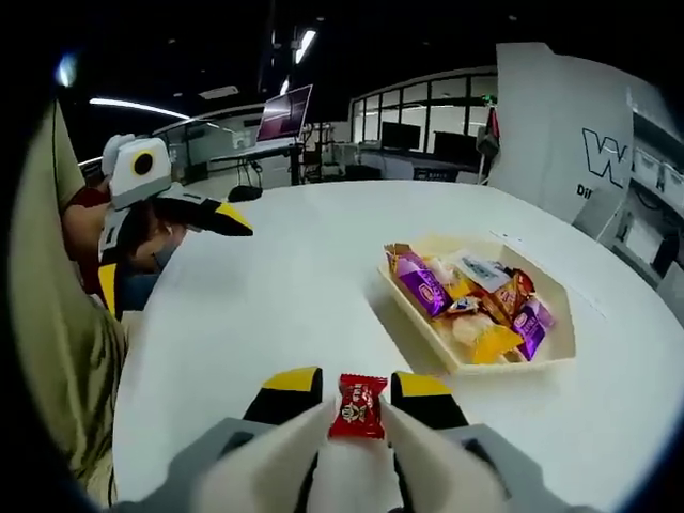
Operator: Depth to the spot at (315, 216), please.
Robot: around 41.0 cm
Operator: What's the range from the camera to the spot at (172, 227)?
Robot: around 20.0 cm
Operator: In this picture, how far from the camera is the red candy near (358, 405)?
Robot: around 11.7 cm
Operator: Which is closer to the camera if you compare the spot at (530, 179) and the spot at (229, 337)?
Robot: the spot at (229, 337)
